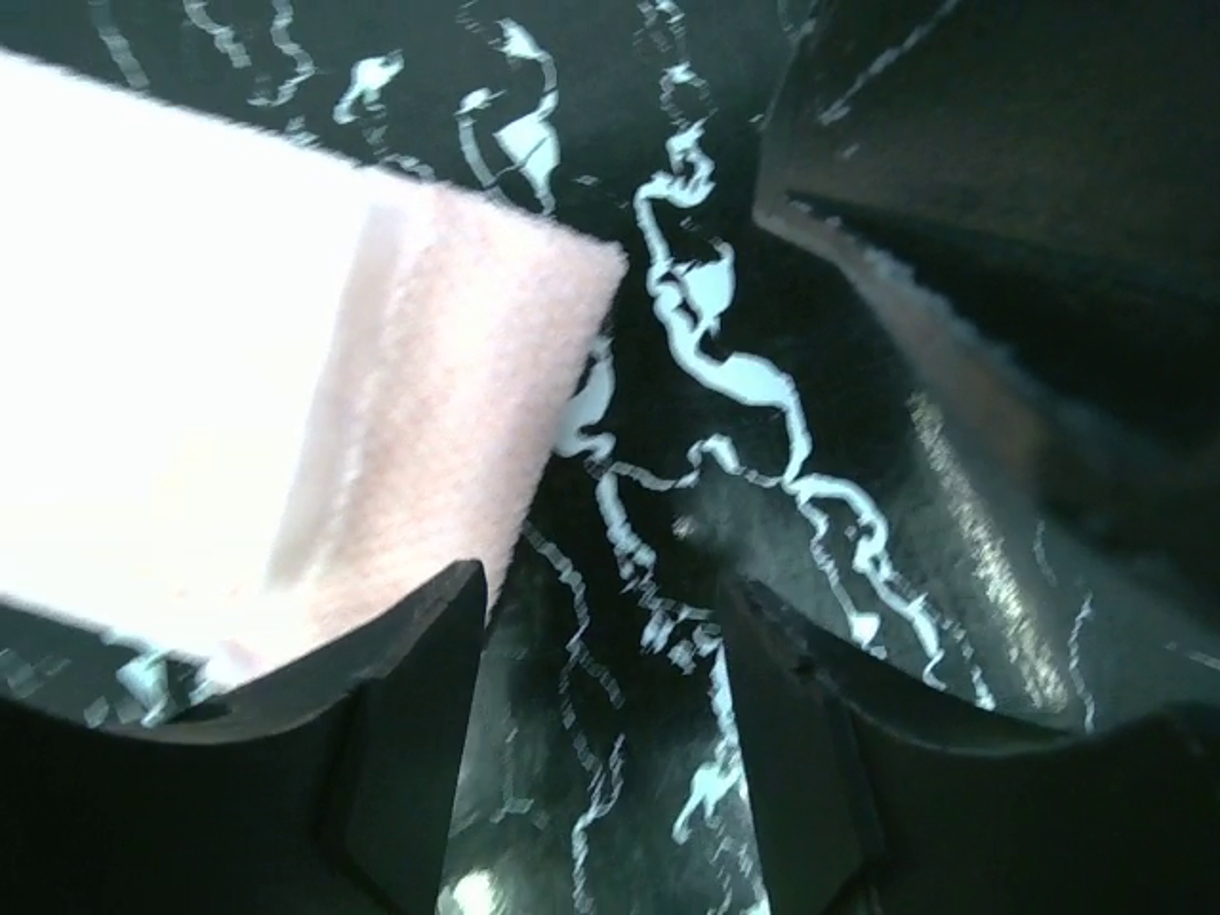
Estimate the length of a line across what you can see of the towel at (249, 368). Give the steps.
Physical size ≈ 13.5 cm
Opposite edges: (165, 648), (315, 151)
Size in the image = sqrt((315 - 165)^2 + (648 - 151)^2) = 519 px
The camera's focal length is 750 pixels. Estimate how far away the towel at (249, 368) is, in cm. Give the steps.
Distance = focal length * physical size / size in the image = 750 * 13.5 / 519 = 19.5 cm
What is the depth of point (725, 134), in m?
0.20
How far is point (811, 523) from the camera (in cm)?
19.3
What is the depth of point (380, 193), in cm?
16.8
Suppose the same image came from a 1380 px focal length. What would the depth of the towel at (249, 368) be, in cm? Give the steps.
Distance = focal length * physical size / size in the image = 1380 * 13.5 / 519 = 35.9 cm
